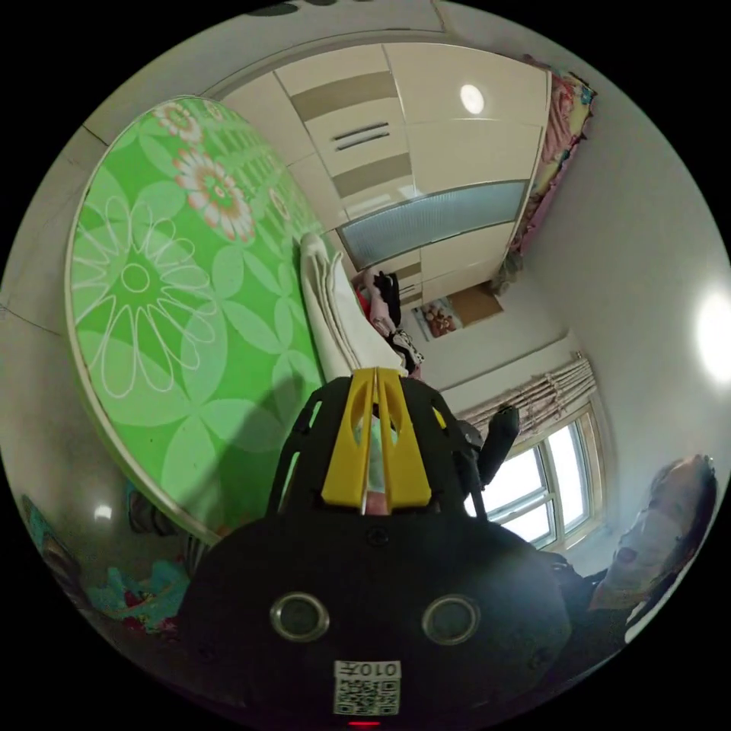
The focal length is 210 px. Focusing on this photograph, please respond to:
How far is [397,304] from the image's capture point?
5.613 ft

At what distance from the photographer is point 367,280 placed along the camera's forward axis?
162.0cm

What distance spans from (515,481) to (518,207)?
350.0 cm

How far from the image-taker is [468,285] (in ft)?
8.12

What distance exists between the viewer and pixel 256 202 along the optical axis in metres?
0.23

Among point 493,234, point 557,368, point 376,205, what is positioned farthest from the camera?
point 557,368

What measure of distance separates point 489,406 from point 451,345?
0.96 metres

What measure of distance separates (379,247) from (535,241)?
7.636ft

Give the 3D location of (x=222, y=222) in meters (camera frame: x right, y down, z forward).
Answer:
(-0.143, -0.149, 0.151)

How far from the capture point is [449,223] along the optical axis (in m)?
1.37

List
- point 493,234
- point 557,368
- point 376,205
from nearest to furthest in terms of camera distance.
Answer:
point 376,205 → point 493,234 → point 557,368

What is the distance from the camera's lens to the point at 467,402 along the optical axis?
249.5 centimetres

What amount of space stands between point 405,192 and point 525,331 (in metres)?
2.51

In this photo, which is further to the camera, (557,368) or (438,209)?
(557,368)

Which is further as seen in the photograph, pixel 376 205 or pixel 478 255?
pixel 478 255

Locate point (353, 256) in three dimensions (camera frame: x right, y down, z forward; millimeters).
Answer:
(-105, -871, 1458)

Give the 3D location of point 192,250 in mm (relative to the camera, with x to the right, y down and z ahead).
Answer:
(-132, -92, 112)

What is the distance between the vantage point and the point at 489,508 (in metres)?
2.55

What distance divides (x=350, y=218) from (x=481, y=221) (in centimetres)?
115.0

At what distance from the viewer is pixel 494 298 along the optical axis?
8.731 feet

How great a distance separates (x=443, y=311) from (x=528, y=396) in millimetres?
1578

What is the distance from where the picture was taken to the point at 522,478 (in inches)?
100.36

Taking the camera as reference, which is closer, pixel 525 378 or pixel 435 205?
pixel 435 205
